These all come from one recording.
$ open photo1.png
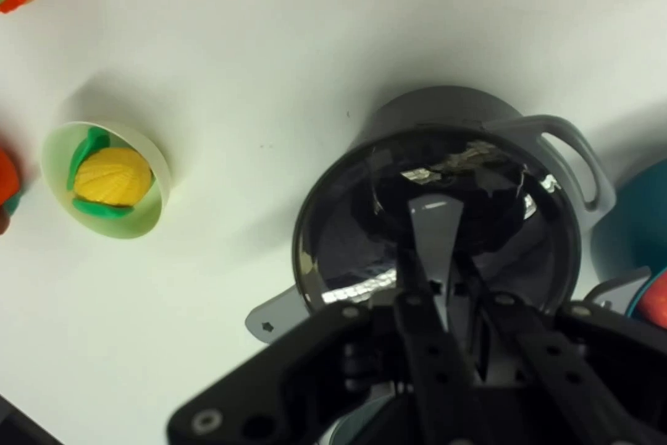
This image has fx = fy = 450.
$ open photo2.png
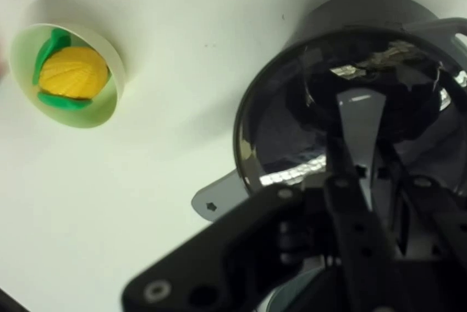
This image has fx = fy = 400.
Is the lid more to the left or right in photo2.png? right
